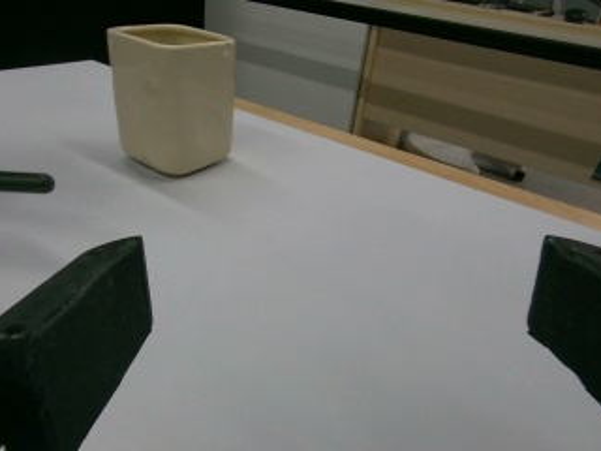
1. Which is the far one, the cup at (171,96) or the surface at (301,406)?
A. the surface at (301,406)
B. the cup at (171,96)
B
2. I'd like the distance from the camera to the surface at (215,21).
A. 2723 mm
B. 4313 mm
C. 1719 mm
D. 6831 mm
C
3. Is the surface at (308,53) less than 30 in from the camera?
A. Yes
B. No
B
